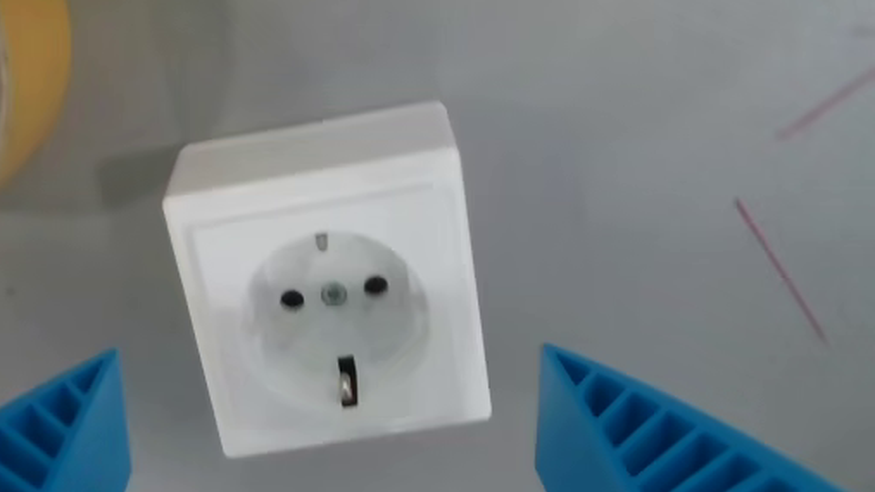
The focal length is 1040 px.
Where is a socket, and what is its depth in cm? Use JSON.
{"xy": [320, 235], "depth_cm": 22.0}
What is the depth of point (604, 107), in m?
0.249
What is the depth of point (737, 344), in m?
0.274
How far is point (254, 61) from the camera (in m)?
0.246
